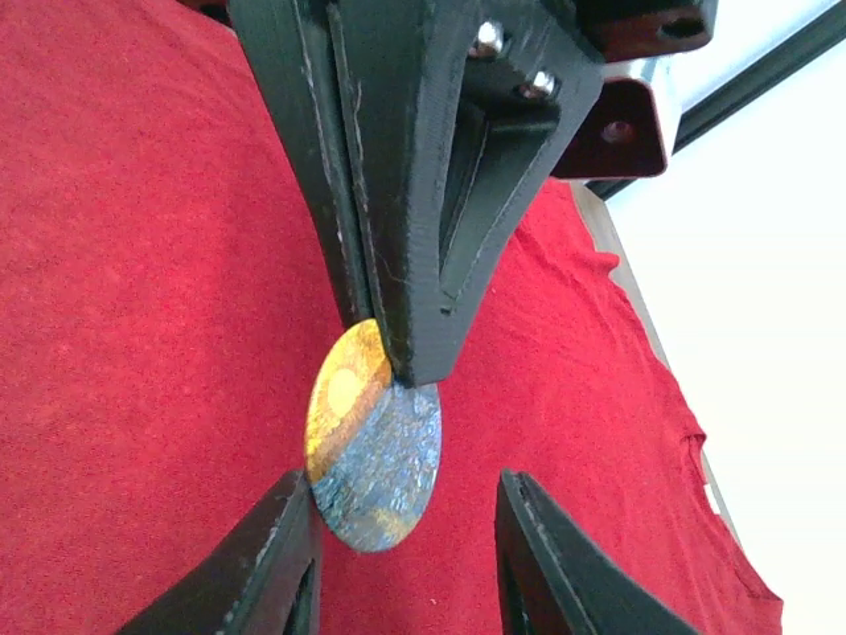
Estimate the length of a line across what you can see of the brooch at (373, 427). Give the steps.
Physical size ~ 4.3 cm
Endpoints: (373, 319), (373, 552)
Apparent size = 552 - 319 = 233 px
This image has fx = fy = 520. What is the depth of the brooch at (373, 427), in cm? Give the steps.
Distance = focal length * physical size / apparent size = 520 * 4.3 / 233 = 9.6 cm
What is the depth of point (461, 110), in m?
0.118
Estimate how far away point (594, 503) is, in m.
0.344
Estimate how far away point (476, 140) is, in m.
0.120
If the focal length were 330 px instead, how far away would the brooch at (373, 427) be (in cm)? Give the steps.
Distance = focal length * physical size / apparent size = 330 * 4.3 / 233 = 6.1 cm
